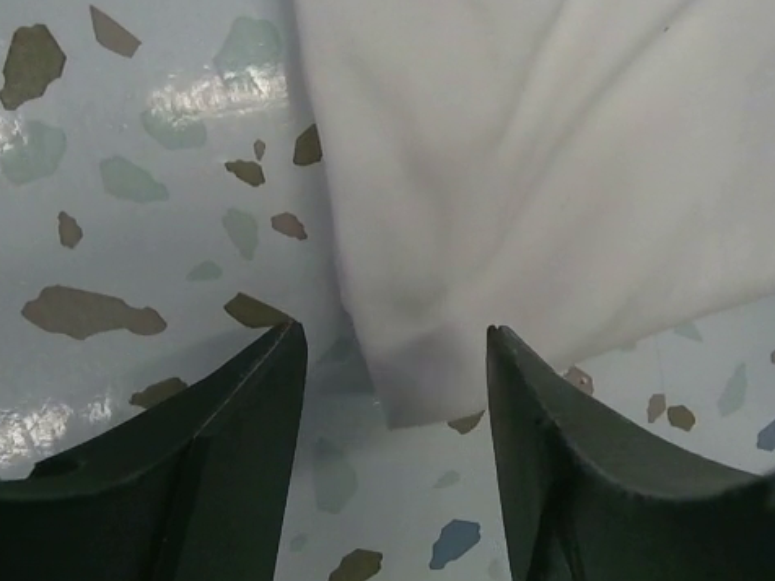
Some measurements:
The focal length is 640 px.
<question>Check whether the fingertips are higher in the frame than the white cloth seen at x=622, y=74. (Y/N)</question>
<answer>N.</answer>
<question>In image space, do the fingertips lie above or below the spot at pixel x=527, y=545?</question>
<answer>Above.</answer>
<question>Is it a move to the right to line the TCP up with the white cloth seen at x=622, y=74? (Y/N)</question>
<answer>Y.</answer>
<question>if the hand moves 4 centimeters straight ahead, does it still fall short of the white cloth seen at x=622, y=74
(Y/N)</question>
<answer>Y.</answer>
